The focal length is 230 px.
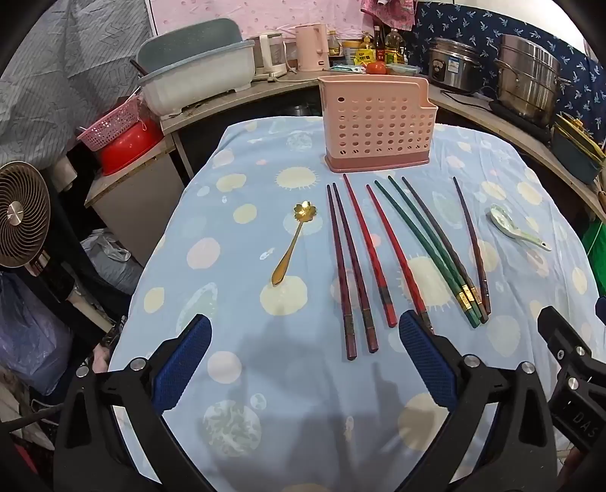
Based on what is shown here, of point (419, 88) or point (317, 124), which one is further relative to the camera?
point (317, 124)

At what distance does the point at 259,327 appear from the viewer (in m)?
0.201

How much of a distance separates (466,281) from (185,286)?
0.307 m

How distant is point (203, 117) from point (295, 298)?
1.962 feet

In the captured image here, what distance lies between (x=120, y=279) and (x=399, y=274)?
904 millimetres

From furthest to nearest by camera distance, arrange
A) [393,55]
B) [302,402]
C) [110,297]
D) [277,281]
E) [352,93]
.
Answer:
1. [393,55]
2. [110,297]
3. [352,93]
4. [277,281]
5. [302,402]

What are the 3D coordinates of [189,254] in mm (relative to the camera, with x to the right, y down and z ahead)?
(-143, 11, 267)

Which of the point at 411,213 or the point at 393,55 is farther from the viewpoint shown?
the point at 393,55

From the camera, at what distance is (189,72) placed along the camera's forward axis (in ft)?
1.644

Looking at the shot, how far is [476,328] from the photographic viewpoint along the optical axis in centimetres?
17.0

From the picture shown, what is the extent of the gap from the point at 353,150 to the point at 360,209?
103mm

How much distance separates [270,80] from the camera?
696mm

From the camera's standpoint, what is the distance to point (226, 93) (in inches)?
26.21

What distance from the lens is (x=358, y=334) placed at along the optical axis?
0.188 meters

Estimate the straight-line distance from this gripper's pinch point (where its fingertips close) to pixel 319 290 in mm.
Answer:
94

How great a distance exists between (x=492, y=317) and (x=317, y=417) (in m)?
0.193

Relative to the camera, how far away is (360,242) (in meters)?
0.257

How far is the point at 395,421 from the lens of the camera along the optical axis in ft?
0.432

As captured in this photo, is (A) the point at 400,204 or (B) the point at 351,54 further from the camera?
(B) the point at 351,54

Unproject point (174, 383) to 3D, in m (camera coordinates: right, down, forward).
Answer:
(-0.049, 0.053, 0.067)

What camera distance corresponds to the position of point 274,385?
0.537 feet

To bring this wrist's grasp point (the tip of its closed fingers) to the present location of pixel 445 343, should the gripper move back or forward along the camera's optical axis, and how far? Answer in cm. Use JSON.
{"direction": "back", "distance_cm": 5.4}

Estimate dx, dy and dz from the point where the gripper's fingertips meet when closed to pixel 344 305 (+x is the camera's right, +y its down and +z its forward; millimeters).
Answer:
(37, 20, 75)

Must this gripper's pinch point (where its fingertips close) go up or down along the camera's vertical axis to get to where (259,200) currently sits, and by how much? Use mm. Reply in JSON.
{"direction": "up", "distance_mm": 99}

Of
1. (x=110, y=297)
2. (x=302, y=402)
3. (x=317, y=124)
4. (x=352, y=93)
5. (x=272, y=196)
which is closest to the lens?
(x=302, y=402)

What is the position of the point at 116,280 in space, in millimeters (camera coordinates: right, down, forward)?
(-692, 128, 651)

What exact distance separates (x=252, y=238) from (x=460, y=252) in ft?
0.827
